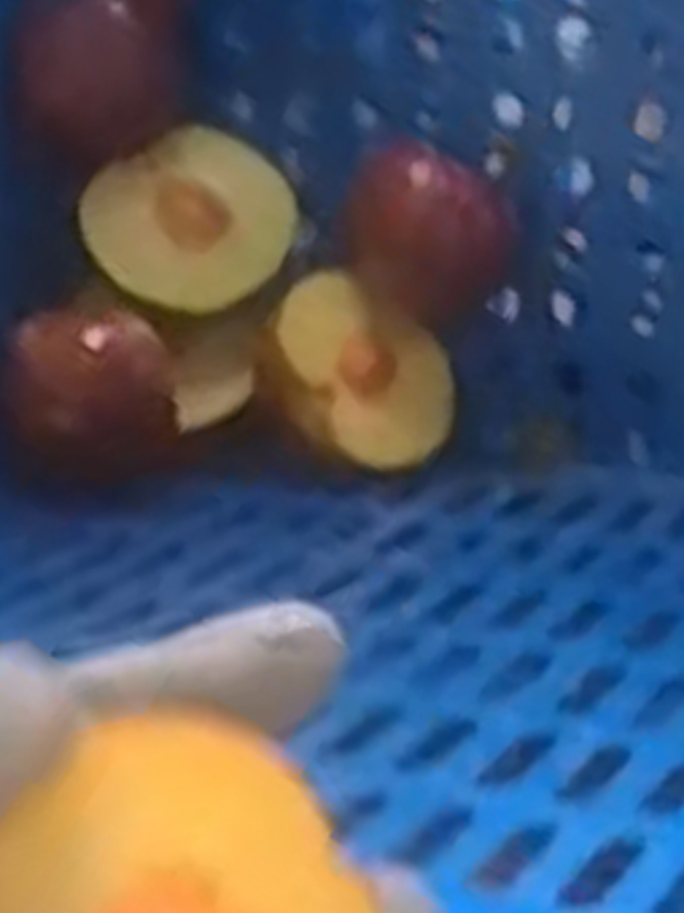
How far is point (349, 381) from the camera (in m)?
0.604
